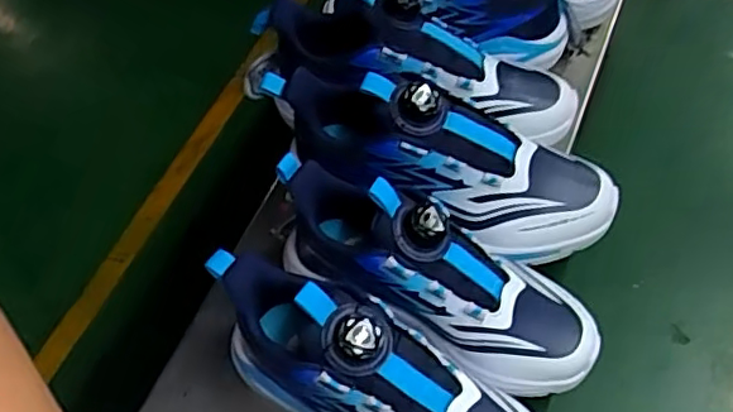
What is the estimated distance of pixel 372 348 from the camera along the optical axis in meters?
0.444

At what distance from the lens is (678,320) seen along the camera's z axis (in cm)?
57.3

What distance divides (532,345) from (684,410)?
0.139 m

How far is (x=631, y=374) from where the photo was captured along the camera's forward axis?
0.547 meters

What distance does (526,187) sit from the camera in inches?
21.95

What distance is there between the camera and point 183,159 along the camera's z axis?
1.646 m

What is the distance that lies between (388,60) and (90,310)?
1050 mm

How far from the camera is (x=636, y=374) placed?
54.8 cm

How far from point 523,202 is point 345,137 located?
14.7 centimetres

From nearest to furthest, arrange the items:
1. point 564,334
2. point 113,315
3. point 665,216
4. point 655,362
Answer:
point 564,334
point 655,362
point 665,216
point 113,315

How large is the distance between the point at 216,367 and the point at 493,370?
212mm

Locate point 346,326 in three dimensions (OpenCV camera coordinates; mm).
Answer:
(-12, 72, 439)

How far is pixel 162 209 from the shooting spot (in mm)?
1531

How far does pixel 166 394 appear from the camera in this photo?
55.4 cm

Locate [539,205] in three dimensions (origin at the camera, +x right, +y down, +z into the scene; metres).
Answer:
(0.131, 0.000, 0.557)

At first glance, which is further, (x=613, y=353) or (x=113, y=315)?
(x=113, y=315)

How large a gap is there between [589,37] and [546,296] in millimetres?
325

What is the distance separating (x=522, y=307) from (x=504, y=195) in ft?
0.310

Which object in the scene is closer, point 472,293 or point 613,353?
point 472,293

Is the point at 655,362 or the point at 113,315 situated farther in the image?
the point at 113,315

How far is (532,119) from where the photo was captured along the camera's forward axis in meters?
0.615

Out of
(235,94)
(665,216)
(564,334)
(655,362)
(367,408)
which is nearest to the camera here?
(367,408)

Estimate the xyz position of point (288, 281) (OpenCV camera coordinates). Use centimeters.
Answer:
(-5.3, 5.1, 49.9)
